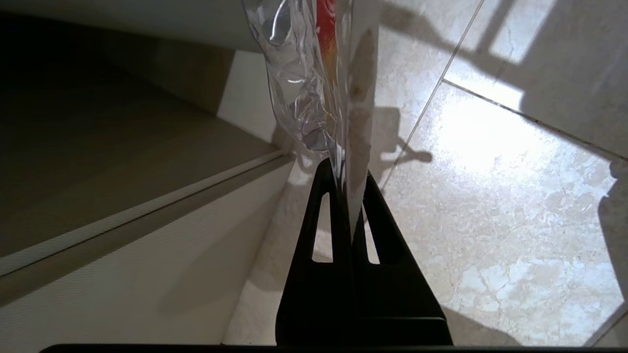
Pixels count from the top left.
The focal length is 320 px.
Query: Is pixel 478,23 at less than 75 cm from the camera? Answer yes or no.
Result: yes
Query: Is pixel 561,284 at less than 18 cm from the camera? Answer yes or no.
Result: no
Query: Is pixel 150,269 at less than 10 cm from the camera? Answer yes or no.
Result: no
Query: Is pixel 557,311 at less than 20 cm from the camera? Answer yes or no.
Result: no
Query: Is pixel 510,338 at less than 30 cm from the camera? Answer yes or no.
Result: no
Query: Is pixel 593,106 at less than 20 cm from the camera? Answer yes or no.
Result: no
